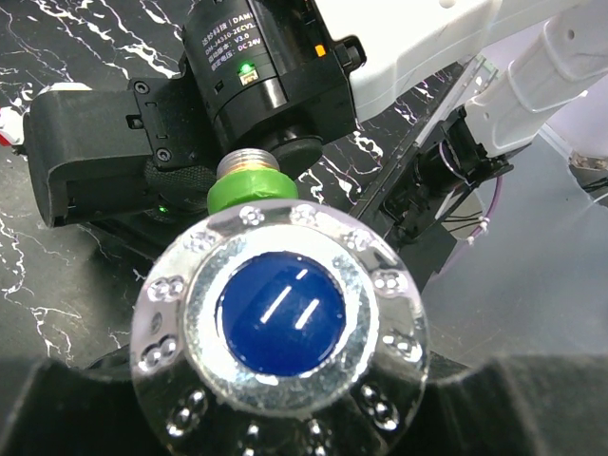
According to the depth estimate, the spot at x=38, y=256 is 36.1 centimetres from the camera.
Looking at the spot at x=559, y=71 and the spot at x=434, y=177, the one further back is the spot at x=434, y=177.
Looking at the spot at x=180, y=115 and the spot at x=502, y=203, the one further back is the spot at x=502, y=203.
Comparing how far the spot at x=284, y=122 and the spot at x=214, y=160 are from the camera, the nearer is the spot at x=284, y=122.
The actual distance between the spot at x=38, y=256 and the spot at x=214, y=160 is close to 25.9 centimetres.
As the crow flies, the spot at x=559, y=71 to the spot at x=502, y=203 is 34.1 centimetres.
